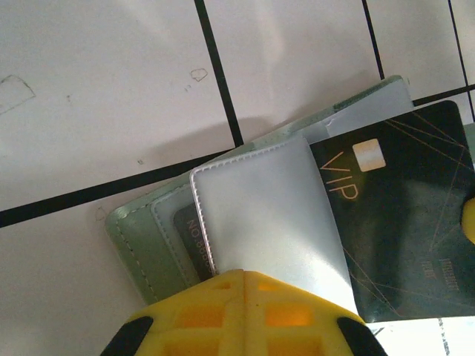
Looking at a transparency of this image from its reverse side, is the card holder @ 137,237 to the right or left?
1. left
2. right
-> 2
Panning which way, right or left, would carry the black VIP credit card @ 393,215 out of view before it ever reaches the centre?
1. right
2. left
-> 2
